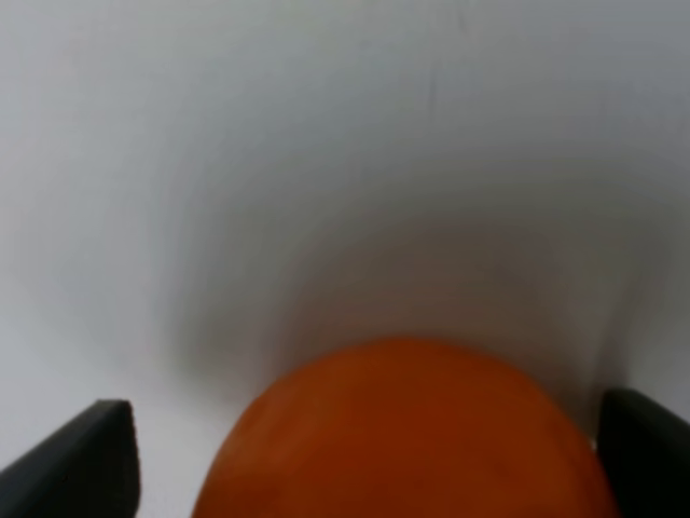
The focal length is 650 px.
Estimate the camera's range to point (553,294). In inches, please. The camera depth at point (553,294) is 5 inches.
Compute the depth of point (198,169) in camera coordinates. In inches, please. Point (198,169) is at a depth of 4 inches.
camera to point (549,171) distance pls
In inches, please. Looking through the camera, point (549,171) is about 4 inches away.
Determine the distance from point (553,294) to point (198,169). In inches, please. Taking depth into account, point (553,294) and point (198,169) are 3 inches apart.
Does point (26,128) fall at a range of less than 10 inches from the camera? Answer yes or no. Yes
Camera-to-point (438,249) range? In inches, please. Seen from the camera, point (438,249) lies at a depth of 5 inches.
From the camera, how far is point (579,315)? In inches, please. Point (579,315) appears at a camera distance of 5 inches.
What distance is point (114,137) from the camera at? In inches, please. Point (114,137) has a depth from the camera of 4 inches.
